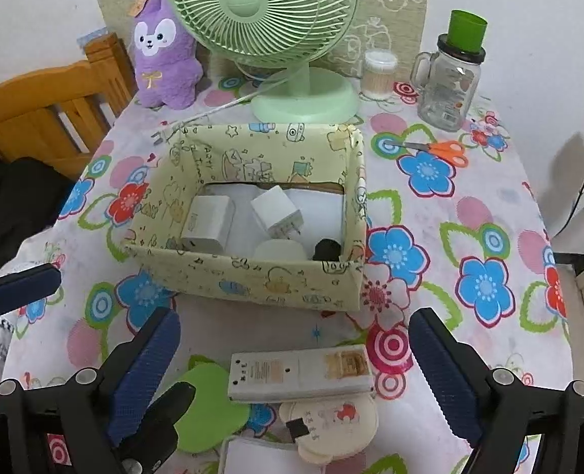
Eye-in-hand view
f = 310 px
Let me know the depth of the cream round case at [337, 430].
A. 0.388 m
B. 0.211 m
B.
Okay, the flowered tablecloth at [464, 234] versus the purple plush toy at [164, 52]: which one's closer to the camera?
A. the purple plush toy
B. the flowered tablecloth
B.
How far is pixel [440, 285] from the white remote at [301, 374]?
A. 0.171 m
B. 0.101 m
A.
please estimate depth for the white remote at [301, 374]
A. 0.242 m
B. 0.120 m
A.
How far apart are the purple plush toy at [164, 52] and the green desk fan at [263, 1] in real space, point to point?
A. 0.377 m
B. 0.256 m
B.
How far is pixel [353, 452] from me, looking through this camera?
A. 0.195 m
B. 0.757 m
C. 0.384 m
A.
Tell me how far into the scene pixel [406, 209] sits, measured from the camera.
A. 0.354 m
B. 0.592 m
A.
